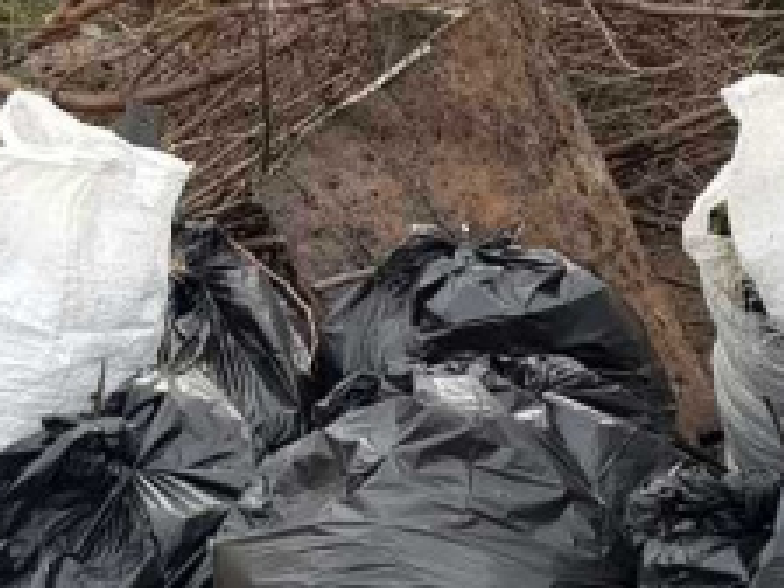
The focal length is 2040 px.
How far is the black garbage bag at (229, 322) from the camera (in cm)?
331.4
